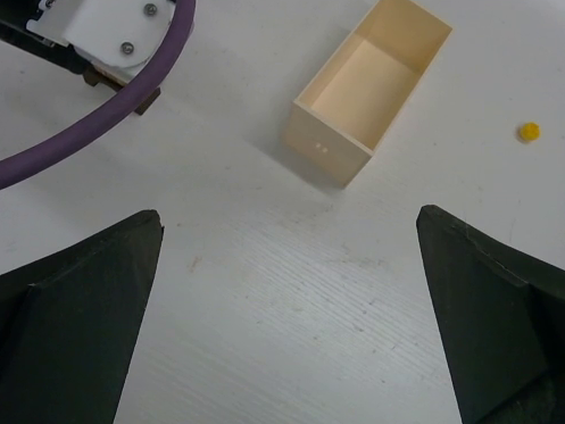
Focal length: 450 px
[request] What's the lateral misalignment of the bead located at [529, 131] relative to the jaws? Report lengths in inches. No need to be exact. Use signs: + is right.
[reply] +9
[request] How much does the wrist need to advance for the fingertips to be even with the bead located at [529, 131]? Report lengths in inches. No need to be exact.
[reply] 9
